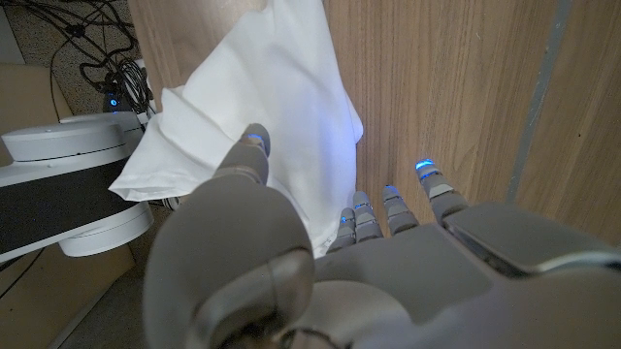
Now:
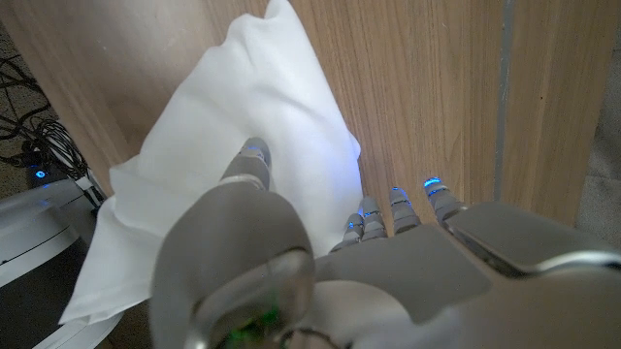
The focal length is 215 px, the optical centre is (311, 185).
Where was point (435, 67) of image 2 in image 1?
[459, 74]
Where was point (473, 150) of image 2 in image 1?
[486, 168]
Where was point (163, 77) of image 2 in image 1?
[216, 28]
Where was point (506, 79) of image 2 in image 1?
[539, 104]
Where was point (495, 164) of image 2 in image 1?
[508, 189]
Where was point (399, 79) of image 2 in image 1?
[419, 77]
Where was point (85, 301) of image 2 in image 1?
[128, 179]
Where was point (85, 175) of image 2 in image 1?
[145, 111]
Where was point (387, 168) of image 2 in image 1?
[391, 158]
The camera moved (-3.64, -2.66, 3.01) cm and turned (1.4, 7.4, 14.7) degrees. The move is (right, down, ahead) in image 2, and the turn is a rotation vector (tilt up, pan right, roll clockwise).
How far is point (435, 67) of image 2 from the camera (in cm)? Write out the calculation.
Match in image 1: (459, 74)
Lens distortion: small, but non-square pixels can throw off triangulation
Depth ≈ 25.2 cm
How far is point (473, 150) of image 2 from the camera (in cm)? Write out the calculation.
Match in image 1: (486, 168)
Lens distortion: small
Corrected for the turn = (486, 168) rotated by (-1.4, -7.4, -14.7) degrees = (436, 138)
Shift in x = 436 - 473 = -37 px
Pixels from centre = 436 - 311 = 125 px
Depth = (focal length * move right - pixels from centre * move ahead) / shift = (215 * (-3.64) - 125 * 3.01) / (-37) = (-782.6 - 376.25) / (-37) = -1158.85 / (-37) = 31.3 cm
